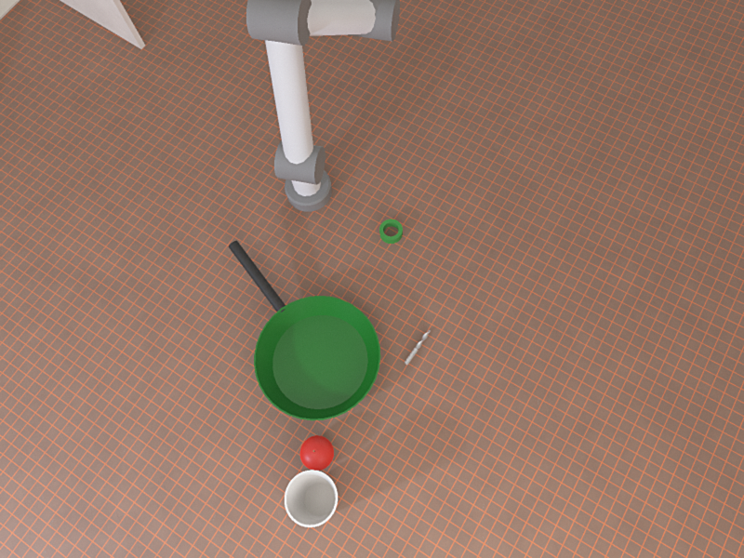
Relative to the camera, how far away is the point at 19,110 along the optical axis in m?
1.442

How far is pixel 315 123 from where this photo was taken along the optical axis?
1377 mm

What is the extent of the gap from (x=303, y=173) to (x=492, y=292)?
44.0 centimetres

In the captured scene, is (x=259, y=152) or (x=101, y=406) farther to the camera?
(x=259, y=152)

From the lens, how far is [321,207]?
129.3cm

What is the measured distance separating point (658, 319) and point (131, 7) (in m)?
1.444

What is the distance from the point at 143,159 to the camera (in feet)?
4.495

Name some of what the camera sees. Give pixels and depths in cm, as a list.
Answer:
- cup (311,498): 108.3 cm

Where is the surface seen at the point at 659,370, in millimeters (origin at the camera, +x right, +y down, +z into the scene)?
(539, 171, 1131)

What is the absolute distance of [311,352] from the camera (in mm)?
1180

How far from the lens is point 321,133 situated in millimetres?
1366

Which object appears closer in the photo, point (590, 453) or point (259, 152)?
point (590, 453)

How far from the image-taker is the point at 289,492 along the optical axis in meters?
1.006

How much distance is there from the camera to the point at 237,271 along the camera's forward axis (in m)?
1.257

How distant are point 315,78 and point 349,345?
2.146ft

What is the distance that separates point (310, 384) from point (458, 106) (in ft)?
2.308

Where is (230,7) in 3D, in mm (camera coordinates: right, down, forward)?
(-356, -680, 1517)

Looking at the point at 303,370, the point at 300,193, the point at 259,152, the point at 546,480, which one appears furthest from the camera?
the point at 259,152
